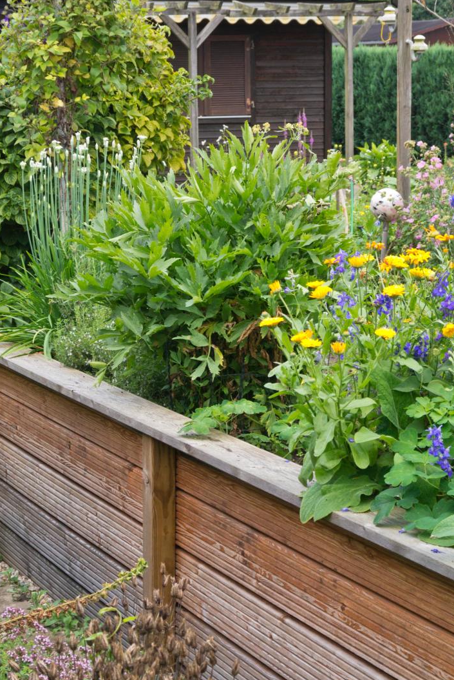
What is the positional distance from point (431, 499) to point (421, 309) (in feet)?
1.74

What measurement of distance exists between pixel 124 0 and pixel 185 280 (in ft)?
9.47

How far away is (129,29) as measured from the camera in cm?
565

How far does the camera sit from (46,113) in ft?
18.0

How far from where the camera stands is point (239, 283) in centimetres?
342

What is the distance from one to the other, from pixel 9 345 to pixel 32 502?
0.78 metres

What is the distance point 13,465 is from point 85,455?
818 mm

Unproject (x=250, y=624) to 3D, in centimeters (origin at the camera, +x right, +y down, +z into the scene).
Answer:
(6, 75, 280)

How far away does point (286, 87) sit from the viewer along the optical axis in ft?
60.4

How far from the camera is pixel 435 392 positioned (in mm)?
2410

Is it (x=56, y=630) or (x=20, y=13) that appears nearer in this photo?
(x=56, y=630)

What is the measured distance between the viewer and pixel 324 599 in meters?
2.49

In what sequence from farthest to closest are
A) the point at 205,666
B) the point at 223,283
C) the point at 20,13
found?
1. the point at 20,13
2. the point at 223,283
3. the point at 205,666

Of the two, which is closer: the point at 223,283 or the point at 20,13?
the point at 223,283

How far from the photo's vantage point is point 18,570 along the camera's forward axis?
444 cm

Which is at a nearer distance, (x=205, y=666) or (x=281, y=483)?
(x=205, y=666)

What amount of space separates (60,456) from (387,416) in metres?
1.87

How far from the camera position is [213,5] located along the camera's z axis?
601 inches

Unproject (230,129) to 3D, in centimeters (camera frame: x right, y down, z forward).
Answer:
(6, -365, 1883)

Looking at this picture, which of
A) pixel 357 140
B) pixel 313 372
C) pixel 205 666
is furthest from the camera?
pixel 357 140

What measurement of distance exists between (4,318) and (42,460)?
1.13 m

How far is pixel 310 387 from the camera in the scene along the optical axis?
8.16ft

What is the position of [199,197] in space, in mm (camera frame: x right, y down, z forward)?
(-89, -467, 3559)
